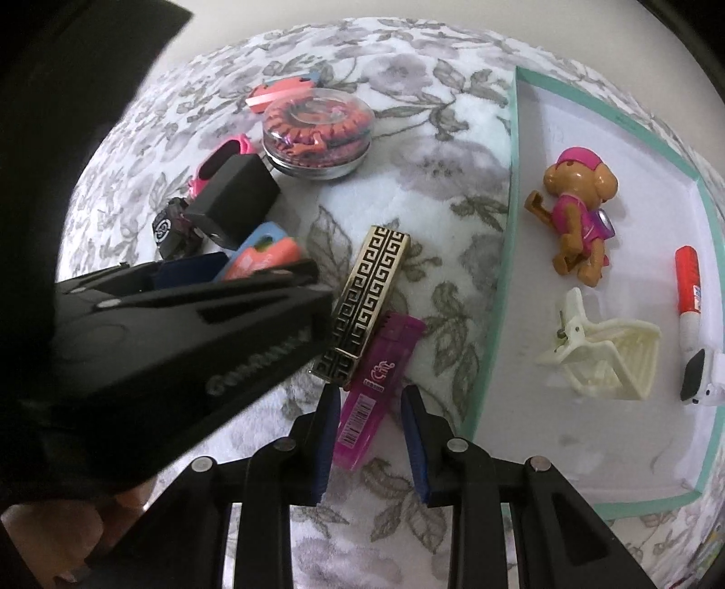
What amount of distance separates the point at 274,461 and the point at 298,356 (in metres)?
0.032

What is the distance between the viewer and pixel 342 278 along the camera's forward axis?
0.149 metres

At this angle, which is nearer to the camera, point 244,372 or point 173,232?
point 244,372

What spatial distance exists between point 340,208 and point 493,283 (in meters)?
0.098

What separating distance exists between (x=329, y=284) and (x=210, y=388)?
111mm

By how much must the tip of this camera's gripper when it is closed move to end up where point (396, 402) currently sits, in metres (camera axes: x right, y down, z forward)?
(0.013, 0.004, 0.003)

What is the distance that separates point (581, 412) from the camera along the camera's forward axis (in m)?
0.111

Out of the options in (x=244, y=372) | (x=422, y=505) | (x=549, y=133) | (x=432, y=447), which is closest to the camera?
(x=244, y=372)

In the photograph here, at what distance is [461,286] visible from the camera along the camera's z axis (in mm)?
138

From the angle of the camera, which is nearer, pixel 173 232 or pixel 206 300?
pixel 206 300

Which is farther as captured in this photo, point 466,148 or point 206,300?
point 466,148

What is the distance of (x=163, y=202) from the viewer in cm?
19.4

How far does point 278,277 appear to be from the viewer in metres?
0.093

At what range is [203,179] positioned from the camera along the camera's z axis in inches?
7.06

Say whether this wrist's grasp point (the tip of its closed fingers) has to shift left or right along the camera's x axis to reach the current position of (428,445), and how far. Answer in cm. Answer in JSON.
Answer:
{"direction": "right", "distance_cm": 1.9}

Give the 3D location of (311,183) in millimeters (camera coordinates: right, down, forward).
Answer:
(-37, -89, 165)

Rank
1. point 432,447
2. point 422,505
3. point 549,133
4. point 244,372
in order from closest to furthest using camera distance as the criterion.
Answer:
point 244,372
point 432,447
point 422,505
point 549,133

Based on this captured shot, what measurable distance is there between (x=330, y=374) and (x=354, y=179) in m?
0.119

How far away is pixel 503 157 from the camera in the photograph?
0.482 ft

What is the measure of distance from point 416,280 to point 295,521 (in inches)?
6.05

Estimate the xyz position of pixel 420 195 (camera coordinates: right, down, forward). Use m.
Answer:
(0.031, -0.073, 0.151)

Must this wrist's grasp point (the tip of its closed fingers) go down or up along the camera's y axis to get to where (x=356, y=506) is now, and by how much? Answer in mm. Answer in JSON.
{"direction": "down", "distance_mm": 63}

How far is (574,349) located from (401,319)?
79 mm

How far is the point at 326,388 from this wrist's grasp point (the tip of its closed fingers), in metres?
0.025

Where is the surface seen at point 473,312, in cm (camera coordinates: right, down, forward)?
(5.4, -0.3, 13.4)

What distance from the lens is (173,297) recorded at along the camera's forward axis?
0.064 meters

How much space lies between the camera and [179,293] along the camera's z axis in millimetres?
66
